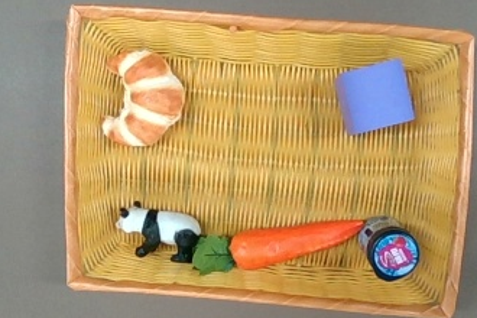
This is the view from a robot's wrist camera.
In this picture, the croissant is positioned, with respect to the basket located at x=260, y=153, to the left.
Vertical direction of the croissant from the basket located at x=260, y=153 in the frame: up
